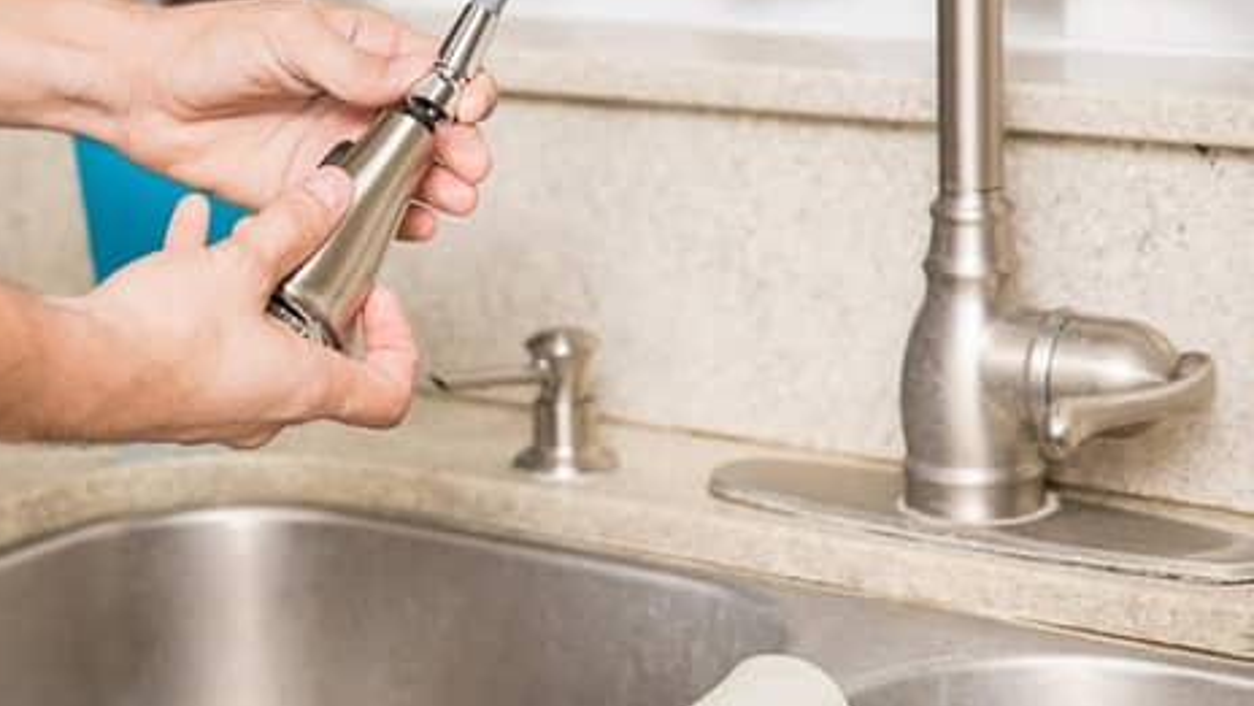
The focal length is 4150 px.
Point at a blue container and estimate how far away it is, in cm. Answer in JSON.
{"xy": [131, 206], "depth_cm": 220.9}
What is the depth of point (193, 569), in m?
2.097
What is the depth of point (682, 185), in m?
2.101
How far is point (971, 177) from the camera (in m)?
1.908
